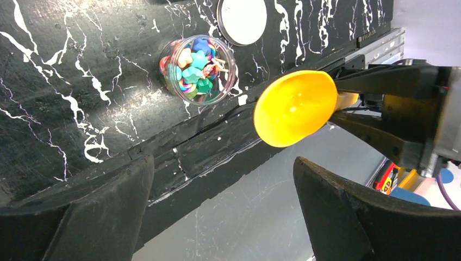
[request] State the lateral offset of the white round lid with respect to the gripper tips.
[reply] Right by 2.6 cm
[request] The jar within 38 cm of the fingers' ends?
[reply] Yes
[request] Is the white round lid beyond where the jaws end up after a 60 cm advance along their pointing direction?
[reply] No
